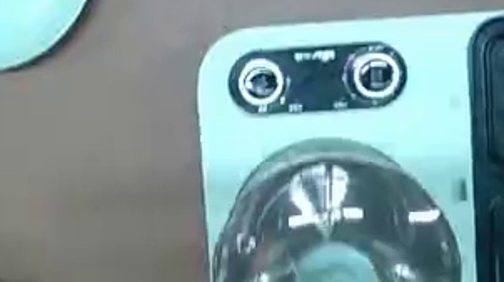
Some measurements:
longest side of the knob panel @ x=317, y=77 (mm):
134
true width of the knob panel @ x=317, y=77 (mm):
49
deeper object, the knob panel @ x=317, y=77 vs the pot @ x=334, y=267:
knob panel
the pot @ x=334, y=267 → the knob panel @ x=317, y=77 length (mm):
159
